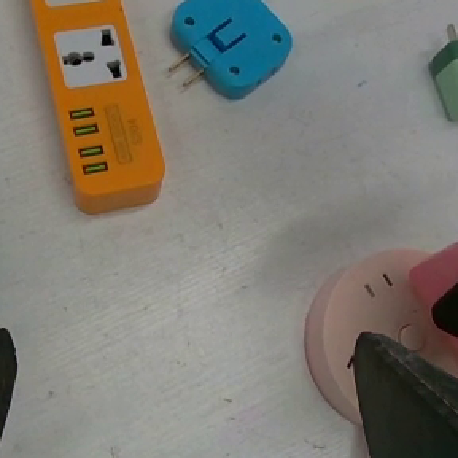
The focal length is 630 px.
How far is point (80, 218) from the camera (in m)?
0.350
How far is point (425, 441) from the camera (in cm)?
10.1
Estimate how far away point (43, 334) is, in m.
0.334
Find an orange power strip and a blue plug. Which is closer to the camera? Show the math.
Orange power strip: at (105, 115), depth ≈ 33.2 cm
Blue plug: at (228, 32), depth ≈ 37.2 cm
Depths: 33.2 < 37.2
Closer to the camera: orange power strip
